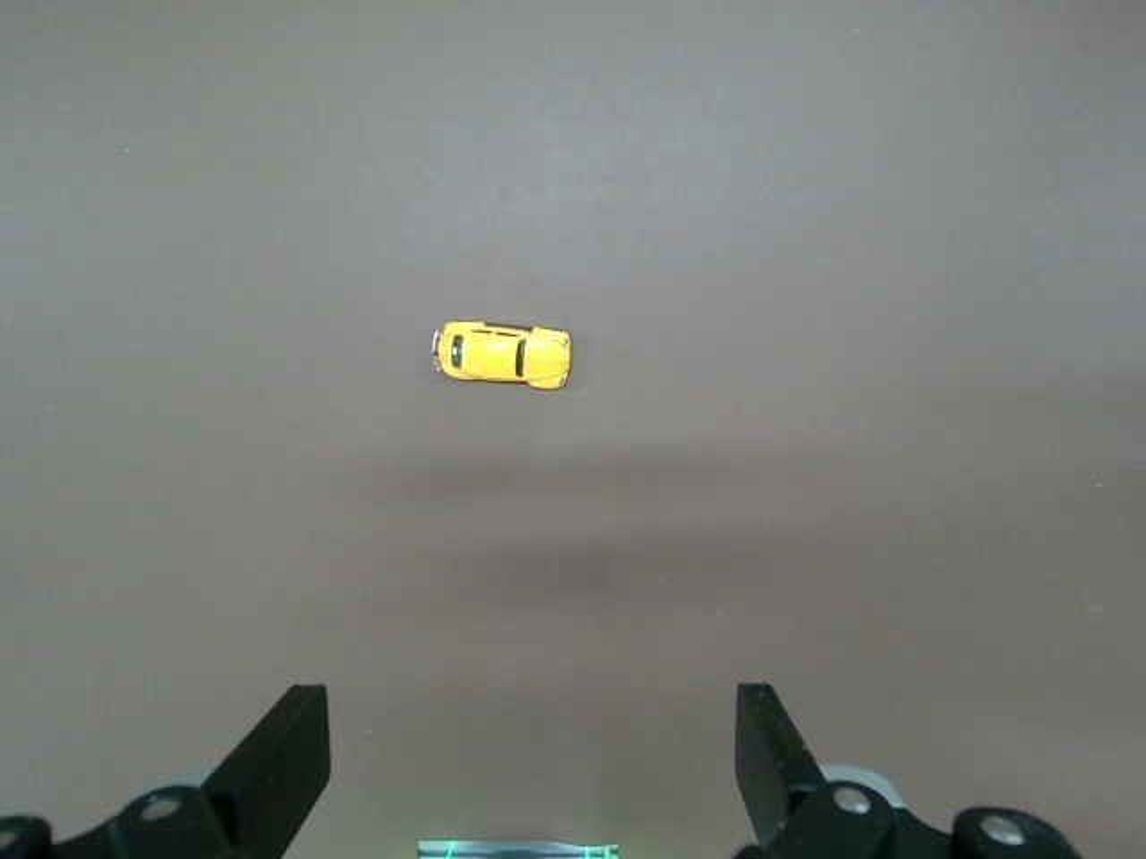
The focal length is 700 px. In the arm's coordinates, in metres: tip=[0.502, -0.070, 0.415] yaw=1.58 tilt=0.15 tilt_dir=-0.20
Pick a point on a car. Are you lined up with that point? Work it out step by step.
Car: pixel (504, 351)
Going straight down, the gripper lands at: (581, 394)
Gap right in the image ≈ -0.058 m
Gap up in the image ≈ 0.041 m
Image right, in the arm's axes = (cos(yaw), sin(yaw)) = (cos(1.58), sin(1.58)) = (-0.009, 1.000)
Image up, in the arm's axes = (-sin(yaw), cos(yaw)) = (-1.000, -0.009)
Move = gap right × image right + gap up × image up = -0.058 × (-0.009, 1.000) + 0.041 × (-1.000, -0.009) = (-0.040, -0.058) m
Target = tip + move = (0.502, -0.070) + (-0.040, -0.058) = (0.462, -0.128) m
Distance to move = √((-0.040)² + (-0.058)²) = 0.070 m
Lined up (within 0.02 m)? 0.070 ≥ 0.02, so no
